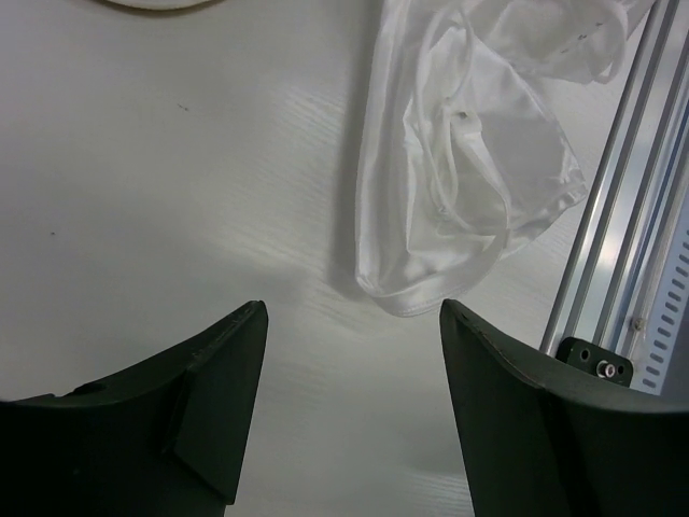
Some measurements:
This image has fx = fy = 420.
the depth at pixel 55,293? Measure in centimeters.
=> about 19.3 cm
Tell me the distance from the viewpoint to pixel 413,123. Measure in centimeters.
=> about 22.0 cm
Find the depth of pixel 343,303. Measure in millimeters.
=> about 245 mm
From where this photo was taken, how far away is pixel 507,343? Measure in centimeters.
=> about 10.3 cm
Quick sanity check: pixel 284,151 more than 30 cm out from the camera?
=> no
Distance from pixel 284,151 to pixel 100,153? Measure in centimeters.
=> about 8.9 cm
